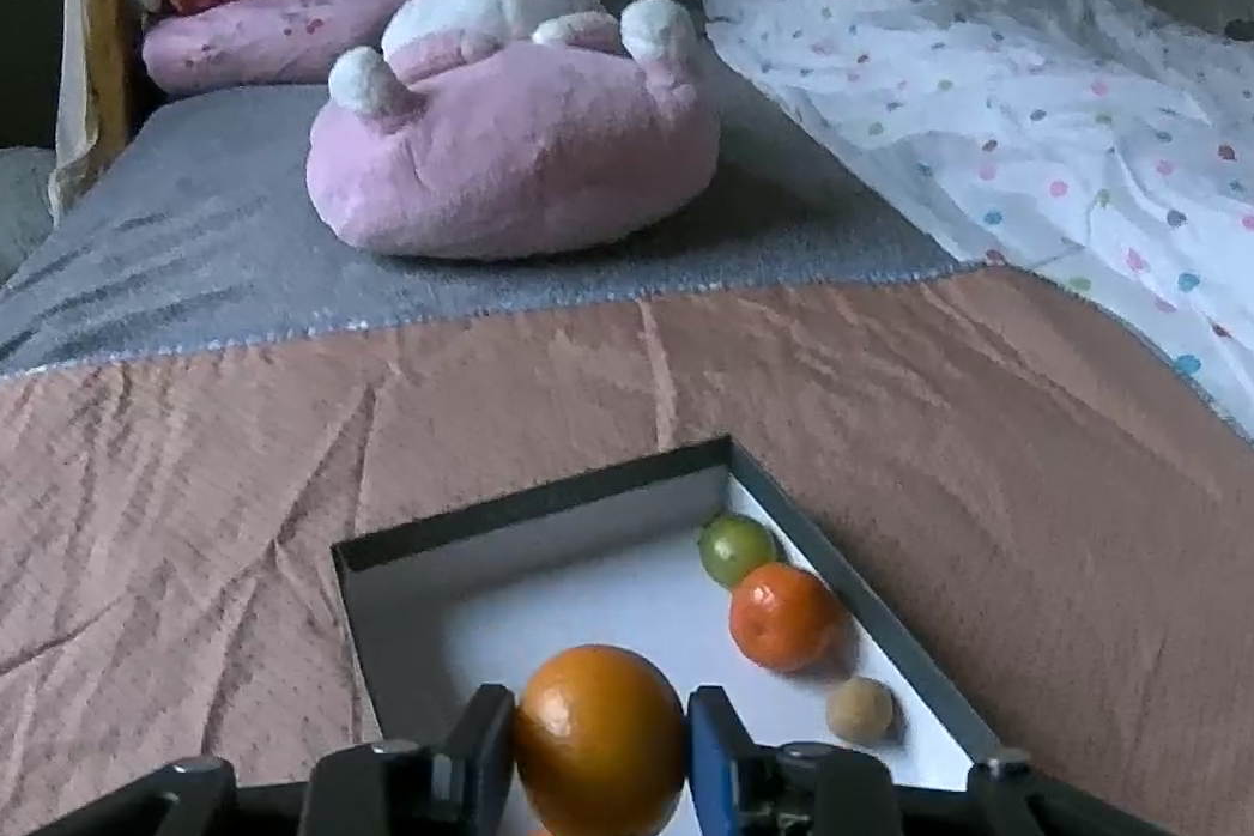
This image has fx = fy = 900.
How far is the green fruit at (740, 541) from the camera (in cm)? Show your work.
Physical size: about 3.0 cm
Edge pixels: (704, 566), (765, 525)
Size in the image = sqrt((765 - 704)^2 + (566 - 525)^2) = 73 px
Distance from the camera = focal length * physical size / size in the image = 900 * 3.0 / 73 = 37.0 cm
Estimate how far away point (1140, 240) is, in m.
0.59
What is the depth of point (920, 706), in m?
0.30
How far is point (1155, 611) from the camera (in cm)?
36.3
